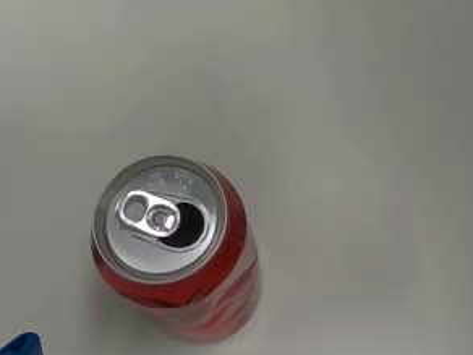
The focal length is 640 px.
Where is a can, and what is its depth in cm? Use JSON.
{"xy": [182, 242], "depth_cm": 25.5}
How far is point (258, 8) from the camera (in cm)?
45.1
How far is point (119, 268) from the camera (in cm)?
25.1
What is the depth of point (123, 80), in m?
0.431
